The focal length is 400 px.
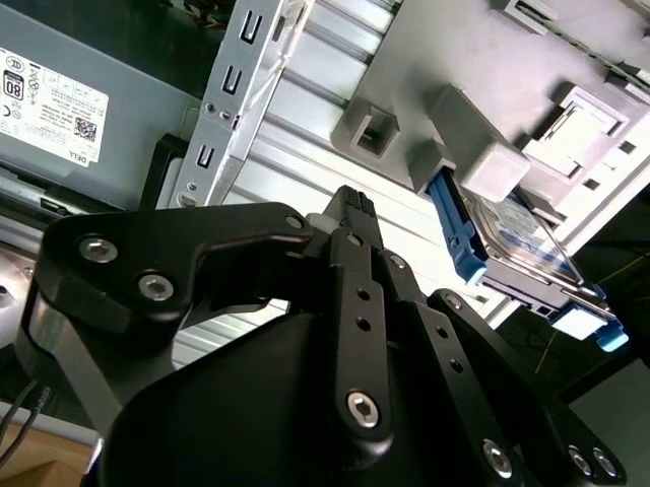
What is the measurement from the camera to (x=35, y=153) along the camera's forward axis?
0.204 m

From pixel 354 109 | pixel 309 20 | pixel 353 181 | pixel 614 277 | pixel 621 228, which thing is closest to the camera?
pixel 309 20

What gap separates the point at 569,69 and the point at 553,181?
9.5cm

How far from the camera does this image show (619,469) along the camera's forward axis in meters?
0.083

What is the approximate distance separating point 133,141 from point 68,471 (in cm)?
104.7

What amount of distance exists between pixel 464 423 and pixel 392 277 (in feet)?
0.173

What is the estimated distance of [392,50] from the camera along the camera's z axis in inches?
12.17

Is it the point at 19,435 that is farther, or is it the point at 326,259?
the point at 19,435

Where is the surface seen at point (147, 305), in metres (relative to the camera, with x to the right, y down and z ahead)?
(-0.030, 0.011, 0.068)

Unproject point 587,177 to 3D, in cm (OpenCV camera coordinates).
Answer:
(24.1, -5.9, 36.3)

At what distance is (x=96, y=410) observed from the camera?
67mm

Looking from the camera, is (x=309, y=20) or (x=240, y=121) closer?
(x=240, y=121)

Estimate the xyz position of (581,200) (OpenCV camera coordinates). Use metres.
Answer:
(0.244, -0.039, 0.376)

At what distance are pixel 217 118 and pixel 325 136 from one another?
19.0 cm

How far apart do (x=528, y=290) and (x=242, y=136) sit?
0.822ft

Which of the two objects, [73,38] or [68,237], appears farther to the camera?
[73,38]

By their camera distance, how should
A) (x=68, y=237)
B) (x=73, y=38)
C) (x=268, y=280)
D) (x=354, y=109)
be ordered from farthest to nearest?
(x=354, y=109) → (x=73, y=38) → (x=268, y=280) → (x=68, y=237)

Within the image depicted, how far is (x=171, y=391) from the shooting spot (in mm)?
61

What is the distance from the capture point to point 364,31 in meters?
0.307

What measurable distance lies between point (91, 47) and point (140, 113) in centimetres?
3.3

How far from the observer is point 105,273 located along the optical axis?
0.227 feet

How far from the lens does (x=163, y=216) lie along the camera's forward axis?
9.0 cm

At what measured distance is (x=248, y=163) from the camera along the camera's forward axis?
1.221 feet
